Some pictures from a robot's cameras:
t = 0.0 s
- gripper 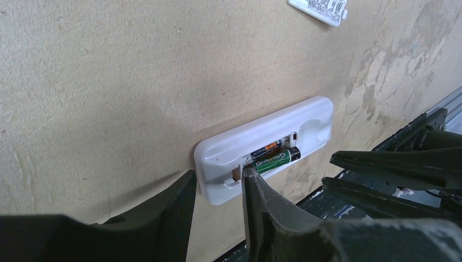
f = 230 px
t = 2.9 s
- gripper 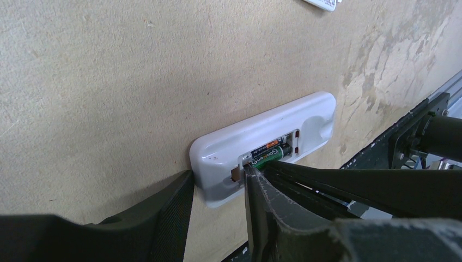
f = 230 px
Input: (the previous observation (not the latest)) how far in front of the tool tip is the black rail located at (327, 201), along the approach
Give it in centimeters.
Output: 4.6 cm
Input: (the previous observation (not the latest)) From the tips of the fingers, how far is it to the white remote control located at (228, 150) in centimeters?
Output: 1.4 cm
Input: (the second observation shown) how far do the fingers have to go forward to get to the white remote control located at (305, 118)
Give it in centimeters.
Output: 4.2 cm
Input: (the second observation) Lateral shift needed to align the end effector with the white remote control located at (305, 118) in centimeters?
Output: Right by 6.0 cm
